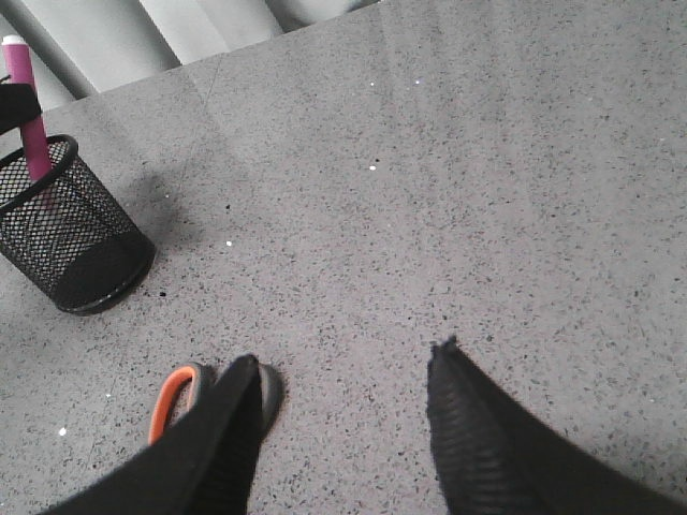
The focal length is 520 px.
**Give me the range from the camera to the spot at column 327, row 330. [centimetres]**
Approximately 30.4 cm

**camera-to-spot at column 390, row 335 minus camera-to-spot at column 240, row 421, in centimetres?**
Approximately 19.7 cm

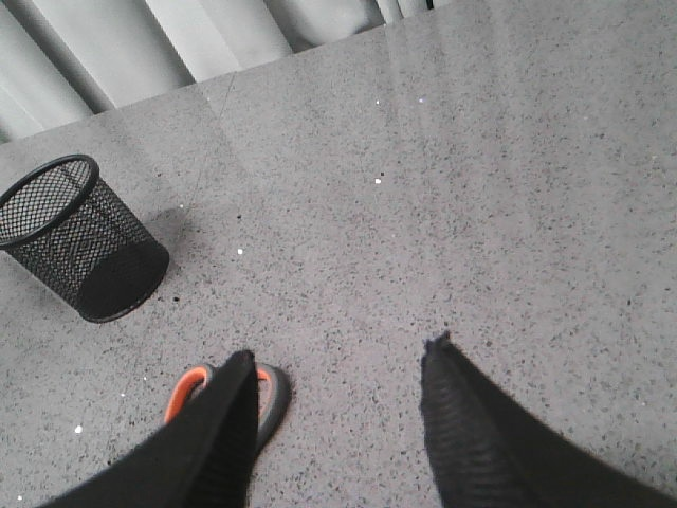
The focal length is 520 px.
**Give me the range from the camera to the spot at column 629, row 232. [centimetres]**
Approximately 28.9 cm

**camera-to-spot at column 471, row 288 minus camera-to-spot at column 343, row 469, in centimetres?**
Approximately 4.4 cm

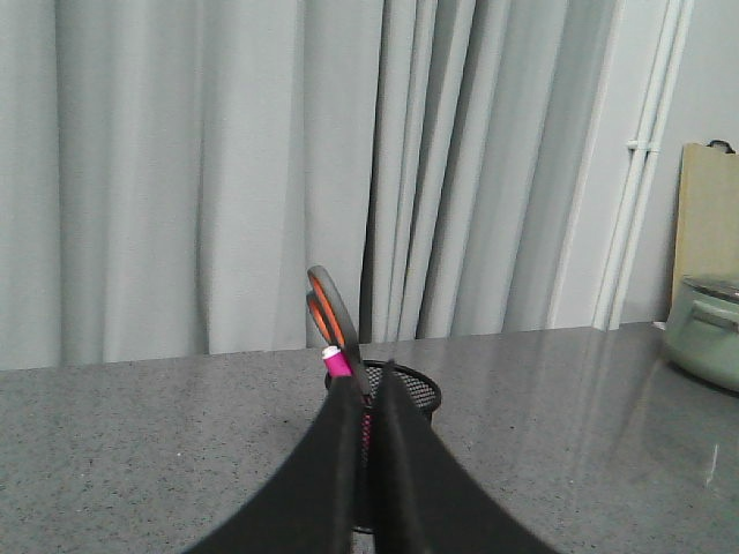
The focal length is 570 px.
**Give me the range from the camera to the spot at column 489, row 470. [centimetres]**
Approximately 51.3 cm

